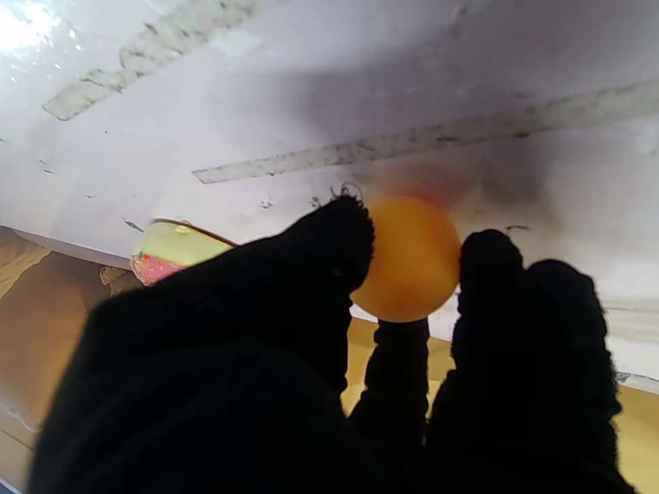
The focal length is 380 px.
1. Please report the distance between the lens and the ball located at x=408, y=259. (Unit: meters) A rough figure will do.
About 0.11 m.
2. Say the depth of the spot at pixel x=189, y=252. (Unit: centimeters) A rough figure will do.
About 22 cm.
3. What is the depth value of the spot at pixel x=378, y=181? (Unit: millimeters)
About 118 mm.
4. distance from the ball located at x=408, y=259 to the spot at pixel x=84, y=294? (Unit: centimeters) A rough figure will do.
About 58 cm.
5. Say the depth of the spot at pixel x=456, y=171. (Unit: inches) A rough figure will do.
About 4 in.
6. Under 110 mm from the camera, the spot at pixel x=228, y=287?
Yes.
